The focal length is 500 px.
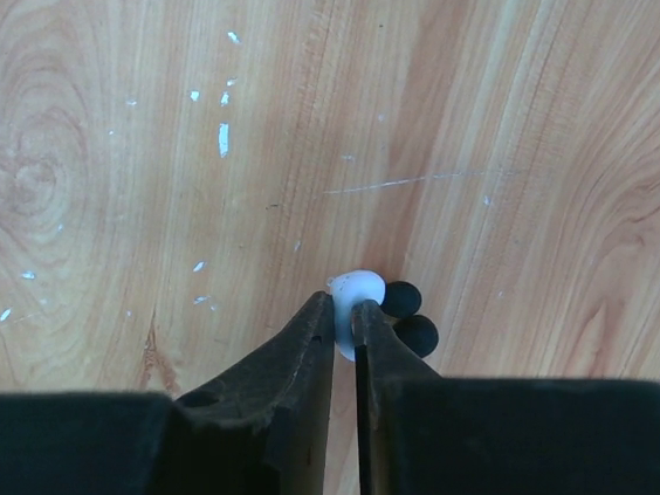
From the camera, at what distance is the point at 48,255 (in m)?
0.142

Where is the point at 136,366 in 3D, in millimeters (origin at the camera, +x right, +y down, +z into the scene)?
(-59, 37, 158)

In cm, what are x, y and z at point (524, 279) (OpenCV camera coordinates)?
(6.9, 1.1, 17.2)

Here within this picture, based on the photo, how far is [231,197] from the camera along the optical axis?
14.5 cm

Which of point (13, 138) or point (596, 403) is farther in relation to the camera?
point (13, 138)

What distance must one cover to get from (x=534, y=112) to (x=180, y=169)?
106 mm

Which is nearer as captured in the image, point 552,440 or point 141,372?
point 552,440

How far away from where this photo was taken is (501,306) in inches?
6.86

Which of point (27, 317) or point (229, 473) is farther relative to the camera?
point (27, 317)

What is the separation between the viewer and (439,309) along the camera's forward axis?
17.0 cm

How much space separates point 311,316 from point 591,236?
108mm

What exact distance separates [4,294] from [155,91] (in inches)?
2.77

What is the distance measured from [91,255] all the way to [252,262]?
44 millimetres

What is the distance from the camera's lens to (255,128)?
139 mm

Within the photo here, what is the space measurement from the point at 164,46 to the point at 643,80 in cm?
14.4

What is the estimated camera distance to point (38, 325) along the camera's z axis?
0.149 metres

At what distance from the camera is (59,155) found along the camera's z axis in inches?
5.26

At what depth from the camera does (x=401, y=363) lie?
93mm

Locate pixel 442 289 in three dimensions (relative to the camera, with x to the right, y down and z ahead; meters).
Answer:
(0.038, 0.014, 0.168)

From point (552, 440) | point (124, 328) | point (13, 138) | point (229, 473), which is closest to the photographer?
point (552, 440)

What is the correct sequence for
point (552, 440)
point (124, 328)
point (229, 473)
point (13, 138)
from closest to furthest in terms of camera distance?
point (552, 440)
point (229, 473)
point (13, 138)
point (124, 328)

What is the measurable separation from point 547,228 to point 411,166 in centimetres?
5.5

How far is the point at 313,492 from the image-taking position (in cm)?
9.5
